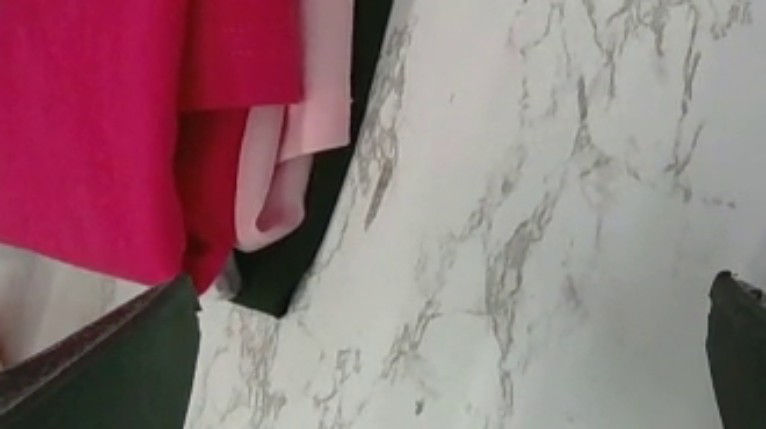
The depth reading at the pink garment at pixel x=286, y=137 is 27.0 centimeters.
